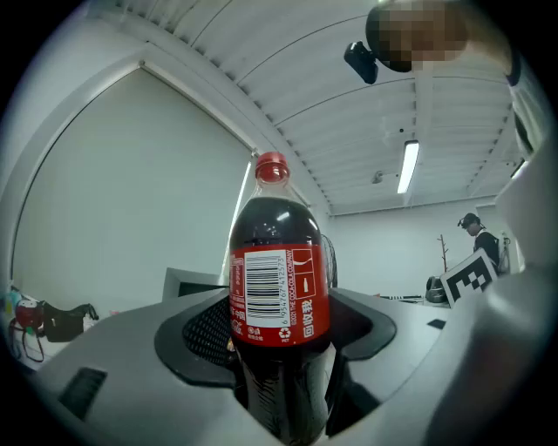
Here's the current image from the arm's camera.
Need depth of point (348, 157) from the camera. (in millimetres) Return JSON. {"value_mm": 1972}
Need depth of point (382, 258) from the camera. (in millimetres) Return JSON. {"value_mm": 2611}
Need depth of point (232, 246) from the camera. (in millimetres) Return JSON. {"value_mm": 95}
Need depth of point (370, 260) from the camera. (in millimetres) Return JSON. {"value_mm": 2751}
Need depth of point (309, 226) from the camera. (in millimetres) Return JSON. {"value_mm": 92}
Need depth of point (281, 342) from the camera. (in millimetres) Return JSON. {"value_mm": 63}
